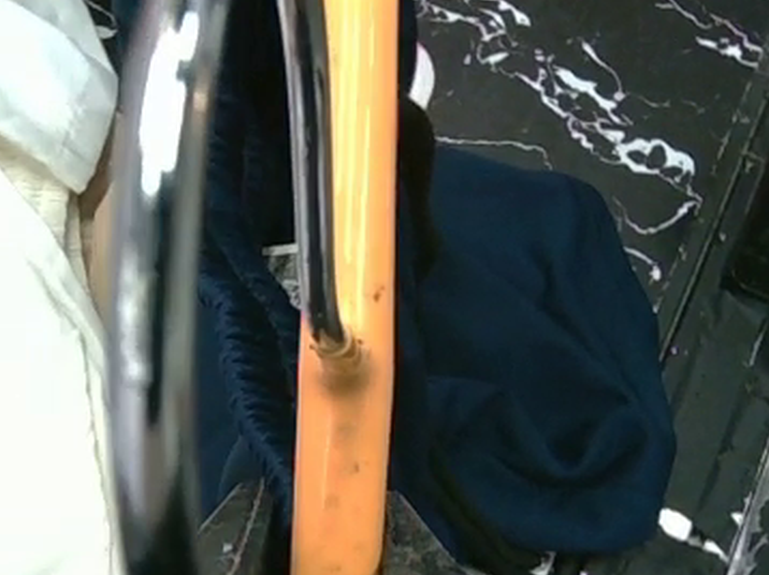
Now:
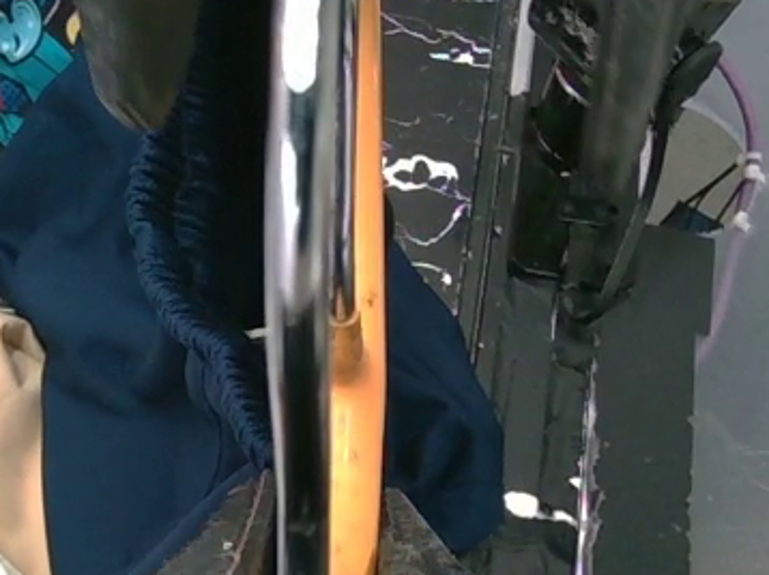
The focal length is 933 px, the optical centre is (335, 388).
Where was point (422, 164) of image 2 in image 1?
[659, 149]
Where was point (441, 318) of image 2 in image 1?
[639, 311]
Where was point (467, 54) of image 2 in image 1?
[736, 48]
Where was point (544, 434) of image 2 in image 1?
[716, 459]
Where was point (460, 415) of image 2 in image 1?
[638, 413]
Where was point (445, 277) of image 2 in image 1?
[654, 271]
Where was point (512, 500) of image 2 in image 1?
[666, 518]
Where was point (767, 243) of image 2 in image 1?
out of view
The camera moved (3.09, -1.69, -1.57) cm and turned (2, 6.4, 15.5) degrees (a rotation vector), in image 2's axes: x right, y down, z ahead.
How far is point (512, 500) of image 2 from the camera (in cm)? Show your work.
Match in image 1: (666, 518)
Lens distortion: small
Without the rotation = (666, 518) rotated by (-2, -6.4, -15.5) degrees = (581, 469)
Shift in x = 581 − 512 = 69 px
Pixels from centre = 581 − 335 = 246 px
Depth = (focal length × move right − pixels from centre × move ahead) ÷ shift = (933 × 3.09 − 246 × (-1.57)) ÷ 69 = (2882.97 − (-386.22)) ÷ 69 = 3269.19 ÷ 69 = 47.4 cm
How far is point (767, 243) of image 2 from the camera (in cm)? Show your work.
Match in image 1: out of view, so can't triangulate
Depth ≈ 53.4 cm
